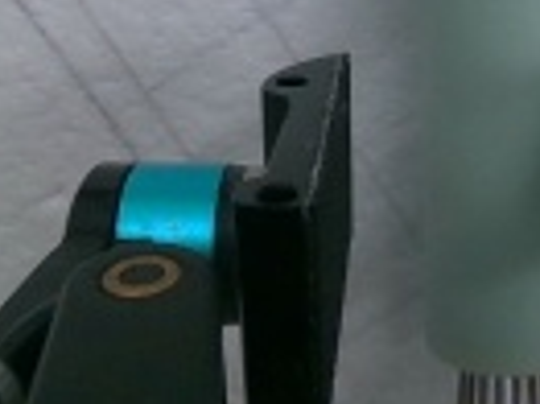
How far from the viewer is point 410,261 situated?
13.4 cm

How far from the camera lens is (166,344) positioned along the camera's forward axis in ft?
0.210

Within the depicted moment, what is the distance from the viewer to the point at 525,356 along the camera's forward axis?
100 millimetres

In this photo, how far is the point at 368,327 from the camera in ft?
0.448

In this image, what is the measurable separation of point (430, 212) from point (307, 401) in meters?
0.035

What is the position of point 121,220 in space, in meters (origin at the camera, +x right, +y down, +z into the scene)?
(-0.012, 0.001, 0.079)

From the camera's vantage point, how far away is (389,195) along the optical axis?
0.131 meters

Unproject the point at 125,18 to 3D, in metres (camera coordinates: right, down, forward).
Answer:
(-0.019, -0.025, 0.122)

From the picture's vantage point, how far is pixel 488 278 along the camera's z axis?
9.9 centimetres

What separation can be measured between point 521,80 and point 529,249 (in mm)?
19

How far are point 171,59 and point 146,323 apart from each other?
0.211 feet

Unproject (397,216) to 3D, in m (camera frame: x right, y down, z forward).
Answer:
(0.019, 0.002, 0.132)

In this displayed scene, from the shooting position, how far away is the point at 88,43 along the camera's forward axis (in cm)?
12.3

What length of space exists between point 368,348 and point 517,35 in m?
0.063

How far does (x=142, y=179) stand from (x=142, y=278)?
0.013 m

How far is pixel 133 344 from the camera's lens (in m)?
0.064

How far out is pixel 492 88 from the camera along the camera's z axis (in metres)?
0.092
